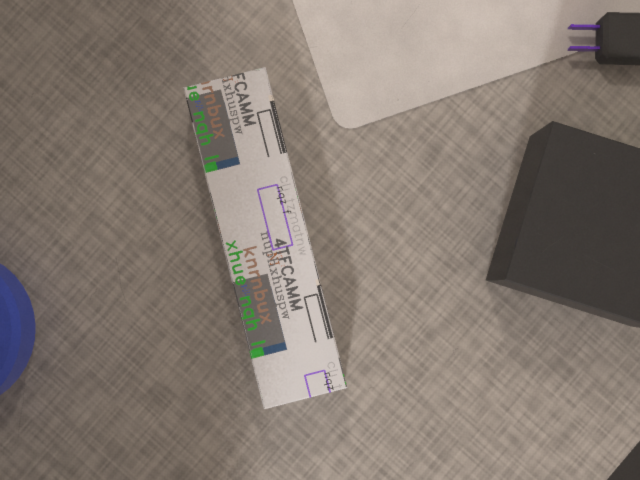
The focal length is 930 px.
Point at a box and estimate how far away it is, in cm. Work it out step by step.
Location: (265, 238)
Endpoints: (224, 77), (305, 398)
Span in pixels = √((305 - 224)² + (398 - 77)²) = 331 px
True span ≈ 18.2 cm
Distance = focal length · true span / span in pixels = 930 · 18.2 / 331 = 51.1 cm
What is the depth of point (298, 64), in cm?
55.6
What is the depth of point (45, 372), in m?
0.55
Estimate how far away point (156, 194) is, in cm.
55.2
